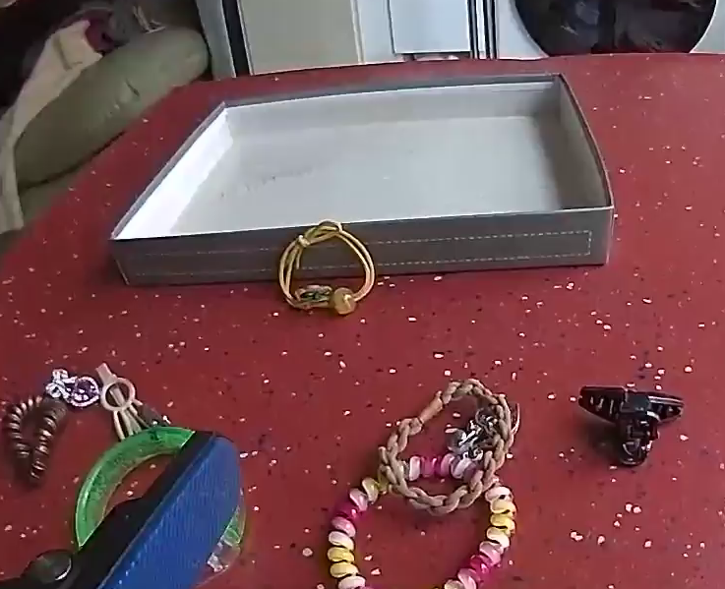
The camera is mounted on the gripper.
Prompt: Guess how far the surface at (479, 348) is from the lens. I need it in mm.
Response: 278 millimeters

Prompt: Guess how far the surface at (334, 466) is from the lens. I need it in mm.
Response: 241 millimeters

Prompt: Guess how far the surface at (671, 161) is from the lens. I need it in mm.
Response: 380 millimeters

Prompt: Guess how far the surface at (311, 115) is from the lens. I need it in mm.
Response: 492 millimeters

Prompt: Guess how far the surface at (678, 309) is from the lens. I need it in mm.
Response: 269 millimeters

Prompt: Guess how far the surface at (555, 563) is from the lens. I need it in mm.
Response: 188 millimeters

